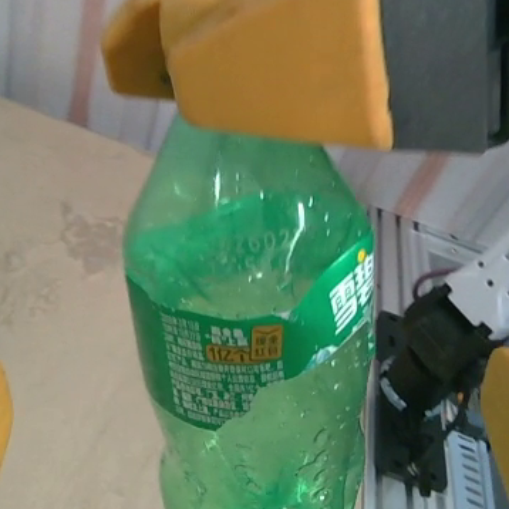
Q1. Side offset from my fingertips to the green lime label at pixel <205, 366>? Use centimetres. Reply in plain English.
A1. 0.8 centimetres to the left to line up with the green lime label at pixel <205, 366>.

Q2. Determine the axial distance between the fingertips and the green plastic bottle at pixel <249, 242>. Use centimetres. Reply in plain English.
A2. 3.3 centimetres from the fingertips.

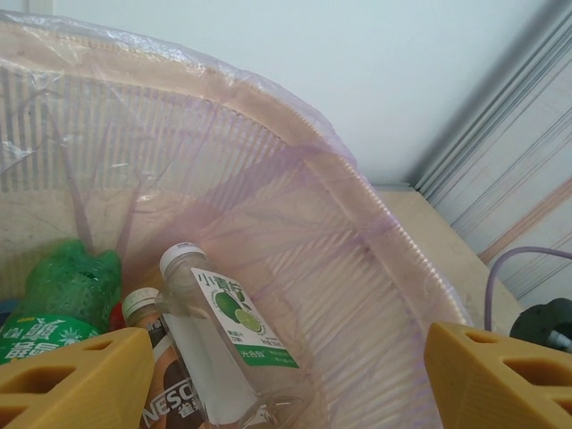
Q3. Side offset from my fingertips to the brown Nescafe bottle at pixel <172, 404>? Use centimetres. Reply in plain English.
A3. 6.6 centimetres to the left to line up with the brown Nescafe bottle at pixel <172, 404>.

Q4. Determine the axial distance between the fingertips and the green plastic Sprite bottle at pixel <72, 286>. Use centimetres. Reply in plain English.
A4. 11.5 centimetres from the fingertips.

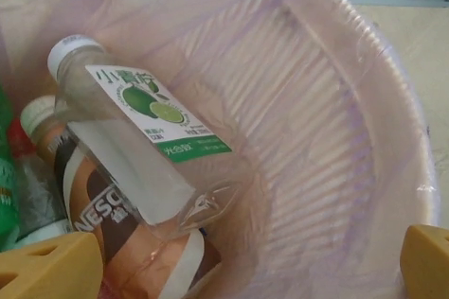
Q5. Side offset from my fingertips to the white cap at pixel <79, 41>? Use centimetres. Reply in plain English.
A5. 10.7 centimetres to the left to line up with the white cap at pixel <79, 41>.

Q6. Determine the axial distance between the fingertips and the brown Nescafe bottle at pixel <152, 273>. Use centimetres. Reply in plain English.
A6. 5.3 centimetres from the fingertips.

